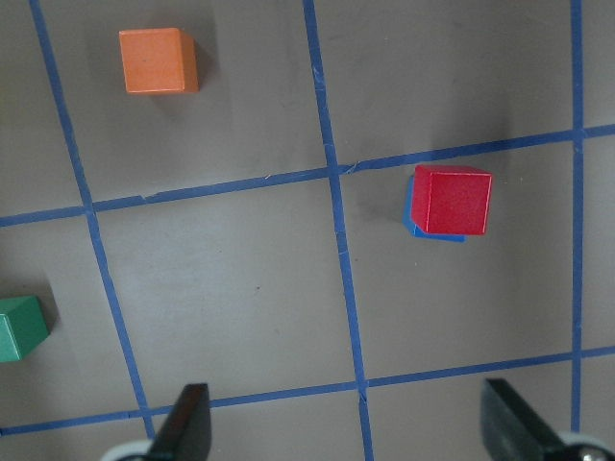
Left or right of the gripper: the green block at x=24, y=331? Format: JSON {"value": "left"}
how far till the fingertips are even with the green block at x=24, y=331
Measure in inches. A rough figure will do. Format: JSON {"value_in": 11}
